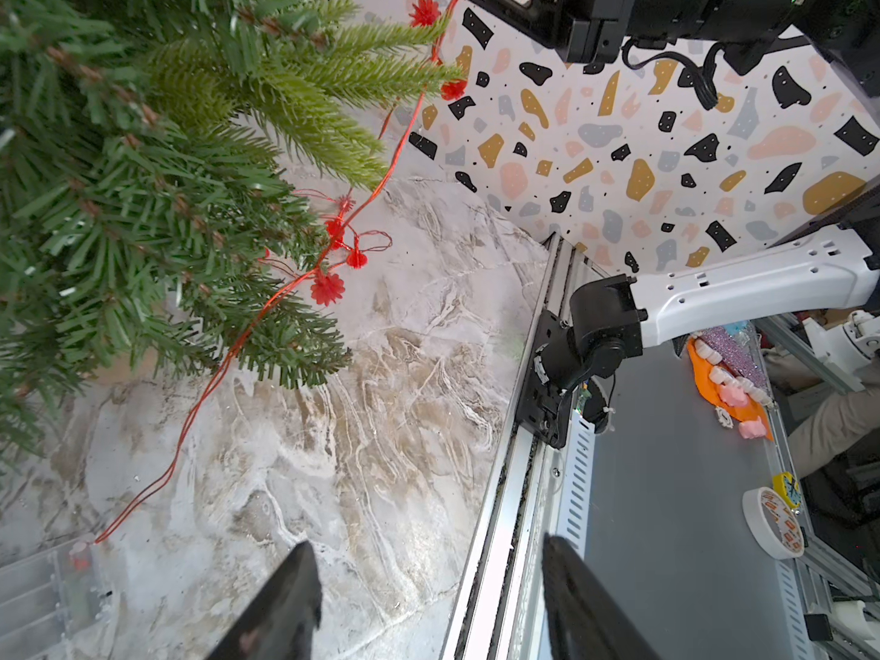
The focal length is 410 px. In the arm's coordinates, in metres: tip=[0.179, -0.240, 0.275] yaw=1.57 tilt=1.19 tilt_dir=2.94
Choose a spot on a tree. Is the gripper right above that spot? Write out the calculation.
Tree: at (76, 191)
Going straight down, the gripper lands at: (263, 635)
Error right in the image ≈ -0.127 m
Error up in the image ≈ 0.110 m
Image right, in the arm's axes = (cos(yaw), sin(yaw)) = (cos(1.57), sin(1.57)) = (0.001, 1.000)
Image up, in the arm's axes = (-sin(yaw), cos(yaw)) = (-1.000, 0.001)
Move = error right × image right + error up × image up = -0.127 × (0.001, 1.000) + 0.110 × (-1.000, 0.001) = (-0.110, -0.127) m
Target = tip + move = (0.179, -0.240) + (-0.110, -0.127) = (0.069, -0.367) m
Length of the move = √((-0.110)² + (-0.127)²) = 0.168 m
Lined up (within 0.02 m)? 0.168 ≥ 0.02, so no
